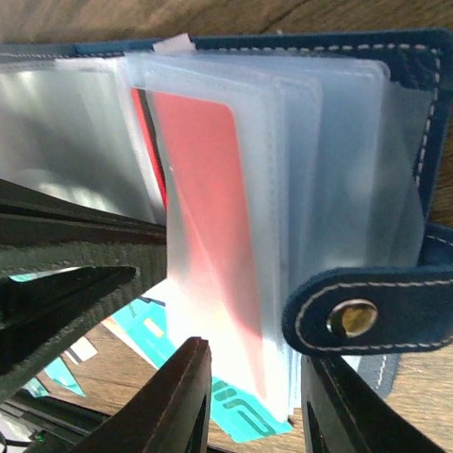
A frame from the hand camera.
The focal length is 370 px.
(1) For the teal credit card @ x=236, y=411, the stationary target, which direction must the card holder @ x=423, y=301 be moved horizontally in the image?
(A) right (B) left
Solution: (B)
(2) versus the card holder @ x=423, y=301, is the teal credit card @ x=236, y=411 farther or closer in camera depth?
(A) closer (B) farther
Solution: (B)
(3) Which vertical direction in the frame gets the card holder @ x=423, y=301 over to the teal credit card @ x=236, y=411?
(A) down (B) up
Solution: (A)
